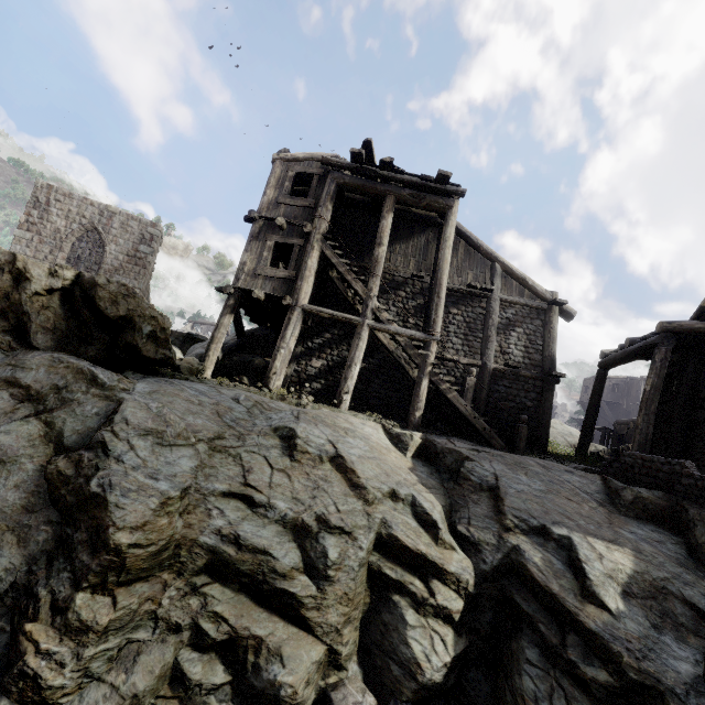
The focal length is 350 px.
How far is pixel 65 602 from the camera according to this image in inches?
175

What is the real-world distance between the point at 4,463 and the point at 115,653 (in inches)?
130

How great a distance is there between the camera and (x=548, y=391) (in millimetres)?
13477

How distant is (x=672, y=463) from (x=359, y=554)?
730 centimetres

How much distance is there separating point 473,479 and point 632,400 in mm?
37704

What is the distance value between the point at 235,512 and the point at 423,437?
5.73 metres

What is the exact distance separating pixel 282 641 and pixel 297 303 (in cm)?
888

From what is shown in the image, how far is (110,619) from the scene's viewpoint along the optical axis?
14.6 feet

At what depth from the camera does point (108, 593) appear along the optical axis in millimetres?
4586

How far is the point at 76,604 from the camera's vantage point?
14.3 feet

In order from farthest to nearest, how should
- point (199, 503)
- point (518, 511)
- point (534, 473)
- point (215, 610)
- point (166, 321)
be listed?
point (534, 473) > point (166, 321) > point (518, 511) > point (199, 503) > point (215, 610)

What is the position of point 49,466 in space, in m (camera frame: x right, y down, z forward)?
(-4.55, 1.71, 5.29)

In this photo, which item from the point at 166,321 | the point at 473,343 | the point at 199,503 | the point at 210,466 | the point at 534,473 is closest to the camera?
the point at 199,503

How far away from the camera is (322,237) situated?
487 inches

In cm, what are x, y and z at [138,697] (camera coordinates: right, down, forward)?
(-267, 430, 439)

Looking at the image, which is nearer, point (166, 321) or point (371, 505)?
point (371, 505)

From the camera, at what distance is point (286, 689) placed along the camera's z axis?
4785mm

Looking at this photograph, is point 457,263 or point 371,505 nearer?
point 371,505

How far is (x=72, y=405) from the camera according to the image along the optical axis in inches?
239

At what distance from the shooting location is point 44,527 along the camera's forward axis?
5.00 meters

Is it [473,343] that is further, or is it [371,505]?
[473,343]

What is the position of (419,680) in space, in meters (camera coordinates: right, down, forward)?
(1.06, 5.20, 5.60)

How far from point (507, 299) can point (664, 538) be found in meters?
9.31
